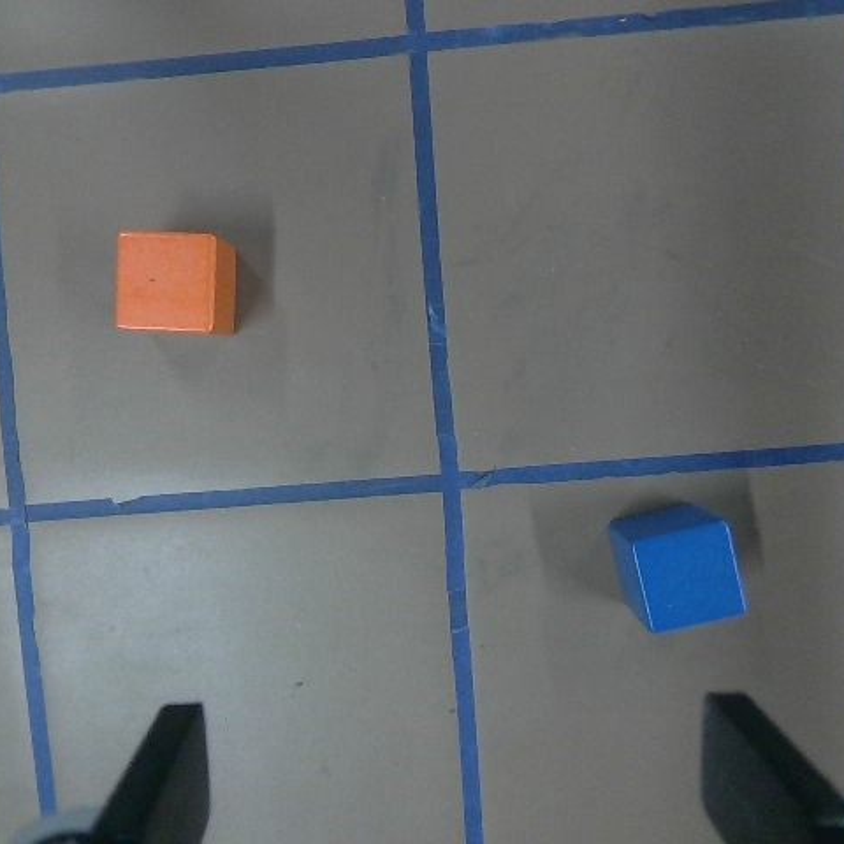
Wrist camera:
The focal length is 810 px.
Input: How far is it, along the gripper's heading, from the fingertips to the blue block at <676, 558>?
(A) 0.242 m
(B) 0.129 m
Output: (A) 0.242 m
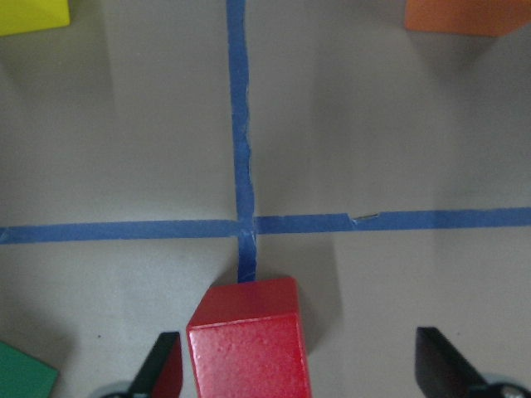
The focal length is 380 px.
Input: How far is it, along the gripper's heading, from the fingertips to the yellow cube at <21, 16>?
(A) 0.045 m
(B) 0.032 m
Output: (B) 0.032 m
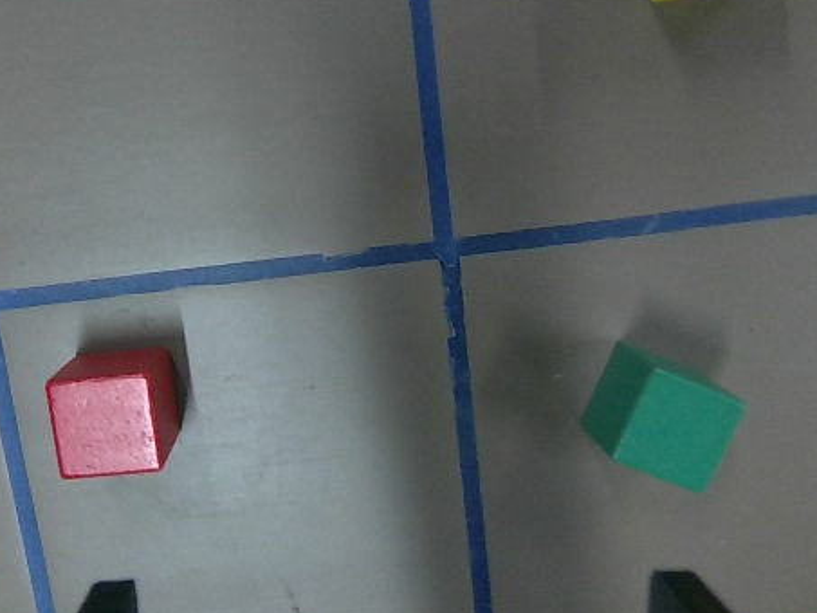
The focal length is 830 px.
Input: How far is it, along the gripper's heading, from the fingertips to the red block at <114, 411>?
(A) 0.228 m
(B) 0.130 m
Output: (A) 0.228 m
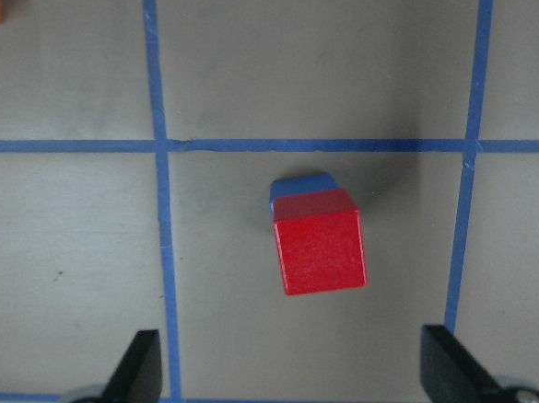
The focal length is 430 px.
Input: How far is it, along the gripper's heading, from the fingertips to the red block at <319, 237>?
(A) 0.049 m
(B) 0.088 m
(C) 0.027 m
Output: (B) 0.088 m
